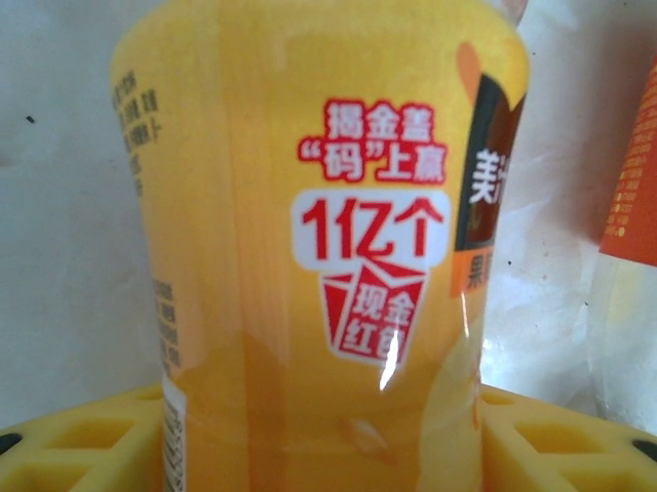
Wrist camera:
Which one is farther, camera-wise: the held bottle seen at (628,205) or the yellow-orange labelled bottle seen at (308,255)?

The held bottle.

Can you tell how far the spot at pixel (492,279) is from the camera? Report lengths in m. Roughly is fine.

0.12 meters.

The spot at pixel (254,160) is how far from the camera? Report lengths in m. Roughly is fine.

0.05 meters.

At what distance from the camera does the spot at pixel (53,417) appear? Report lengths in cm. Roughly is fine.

7 centimeters.

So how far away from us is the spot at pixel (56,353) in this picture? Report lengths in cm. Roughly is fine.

9 centimeters.

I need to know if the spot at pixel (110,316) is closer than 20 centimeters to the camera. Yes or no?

Yes.

